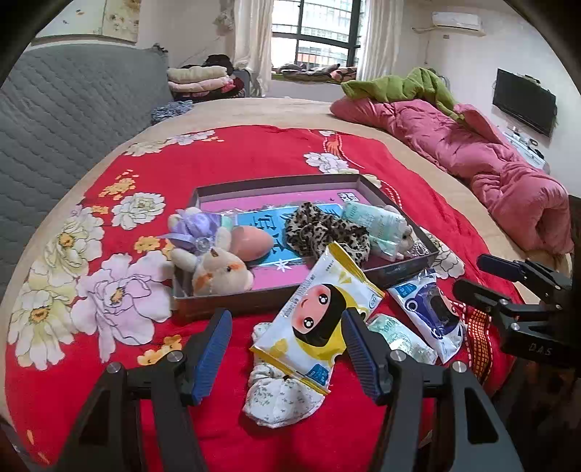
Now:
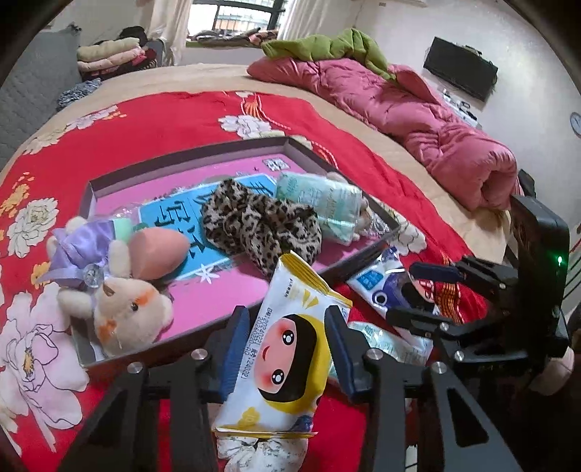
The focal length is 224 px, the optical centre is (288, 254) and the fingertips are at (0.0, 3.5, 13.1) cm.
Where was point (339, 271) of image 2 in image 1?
[382, 280]
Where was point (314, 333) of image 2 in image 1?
[344, 302]
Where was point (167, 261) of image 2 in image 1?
[256, 250]
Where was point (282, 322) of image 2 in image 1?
[321, 287]
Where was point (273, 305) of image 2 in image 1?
[316, 273]
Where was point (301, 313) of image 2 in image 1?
[336, 285]
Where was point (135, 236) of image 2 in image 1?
[236, 228]
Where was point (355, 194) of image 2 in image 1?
[400, 220]
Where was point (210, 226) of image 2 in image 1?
[290, 233]
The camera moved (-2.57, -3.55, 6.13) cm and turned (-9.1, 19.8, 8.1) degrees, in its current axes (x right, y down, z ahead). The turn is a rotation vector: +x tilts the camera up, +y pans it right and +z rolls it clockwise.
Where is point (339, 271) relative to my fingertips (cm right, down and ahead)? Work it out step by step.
Same point in image 1: (382, 280)
Lens distortion: too large to triangulate
Depth: about 18.0 cm
Right of the camera = (x - centre x) * depth / focal length = (339 - 288) * 18.0 / 224 = 4.1 cm
Down from the camera = (y - centre y) * depth / focal length = (271 - 254) * 18.0 / 224 = 1.4 cm
From the fingertips = (right, down, depth) - fingertips = (4.1, 1.4, 18.0) - (0.0, 3.5, 13.1) = (4.1, -2.1, 4.9) cm
If I closed now, would that point be between the fingertips? no
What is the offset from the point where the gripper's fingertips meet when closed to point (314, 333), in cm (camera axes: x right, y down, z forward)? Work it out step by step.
Same point in image 1: (344, 302)
Lens distortion: small
With the camera's turn undone = (344, 302) rotated by (9.1, -19.8, -8.1) degrees = (269, 262)
Parallax in y = 262 - 333 = -71 px
Pixels from centre = 262 - 254 = 8 px
Depth = (focal length * move down - pixels from centre * move ahead) / parallax = (224 * (-3.55) - 8 * 6.13) / (-71) = (-795.2 - 49.04) / (-71) = -844.24 / (-71) = 11.9 cm
Right of the camera: about 1.4 cm
Down from the camera: about 4.4 cm
From the fingertips = (right, down, depth) - fingertips = (1.4, 4.4, 11.9) - (0.0, 3.5, 13.1) = (1.4, 0.9, -1.2) cm
If I closed now, would that point be between the fingertips? yes
